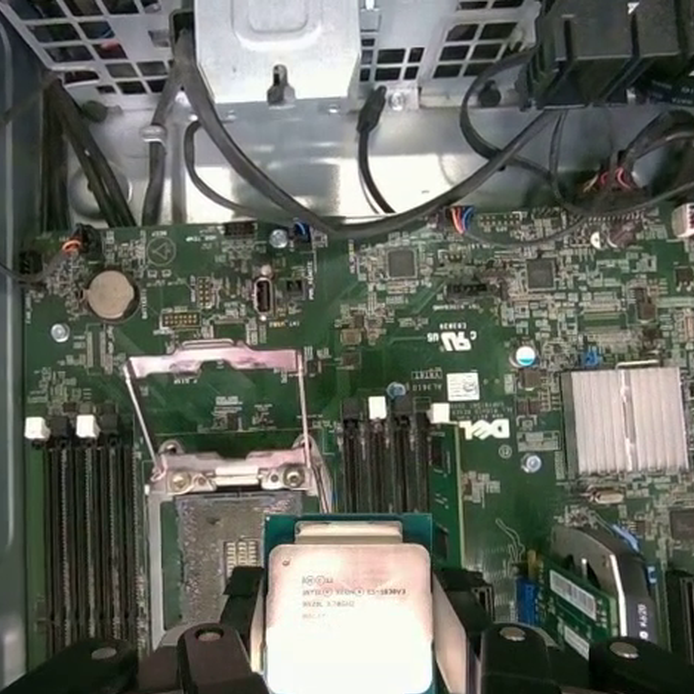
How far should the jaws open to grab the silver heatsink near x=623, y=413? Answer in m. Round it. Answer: around 0.04 m
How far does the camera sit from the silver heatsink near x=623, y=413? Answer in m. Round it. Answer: around 0.23 m
